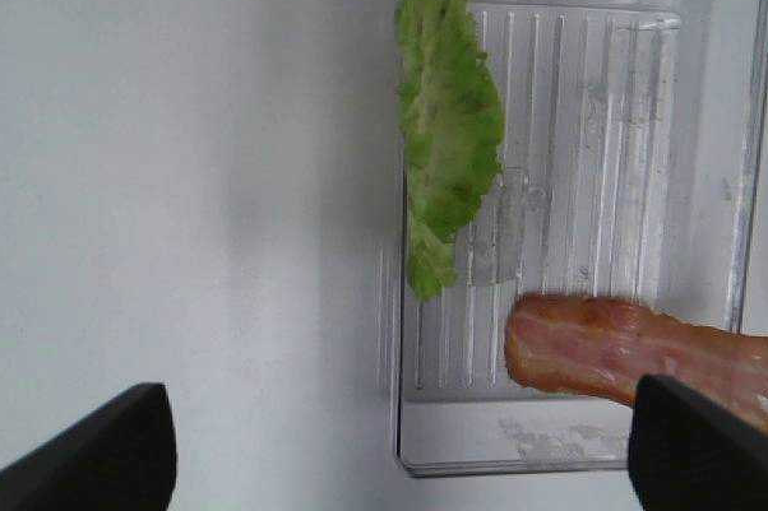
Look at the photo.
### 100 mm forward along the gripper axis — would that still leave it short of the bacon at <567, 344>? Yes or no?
yes

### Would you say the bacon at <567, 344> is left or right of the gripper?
right

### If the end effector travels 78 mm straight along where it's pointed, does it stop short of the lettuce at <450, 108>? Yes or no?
yes

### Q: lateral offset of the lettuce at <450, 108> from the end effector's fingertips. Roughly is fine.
22 mm right

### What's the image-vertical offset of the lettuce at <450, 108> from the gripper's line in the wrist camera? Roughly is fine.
39 mm up

